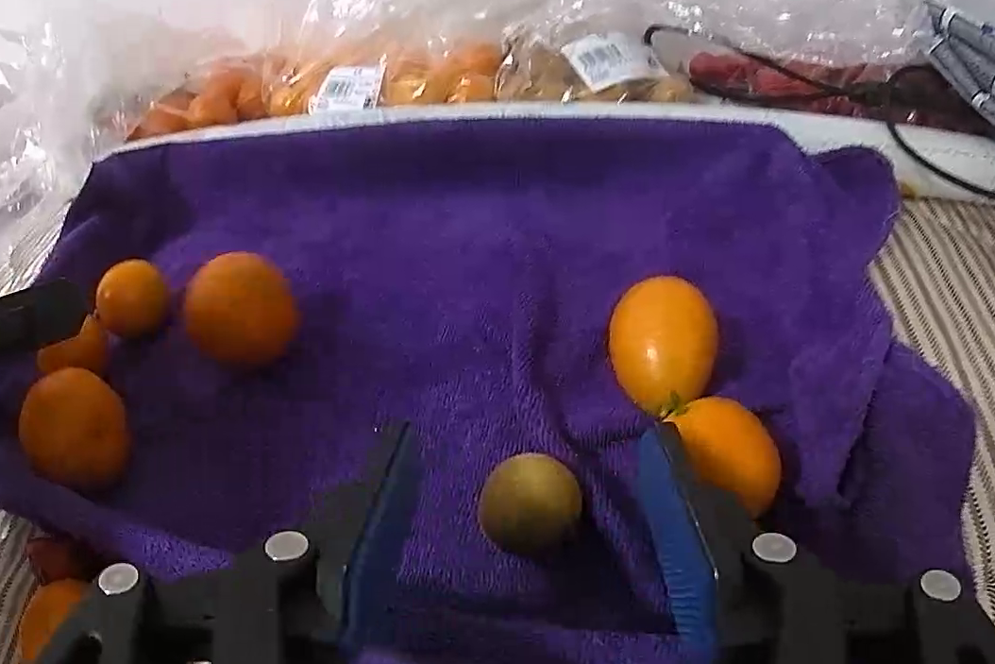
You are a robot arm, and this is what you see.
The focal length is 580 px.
To put the oval orange fruit @ [663, 343] at the small greenish-brown round fruit @ [531, 503], which way in the frame must it move? Answer with up or down.
Answer: down
Is the small greenish-brown round fruit @ [531, 503] less than 0.06m in width? Return a boolean.
Answer: true
Which direction must the oval orange fruit @ [663, 343] be moved, horizontally, to be centred in the photograph?
Answer: left
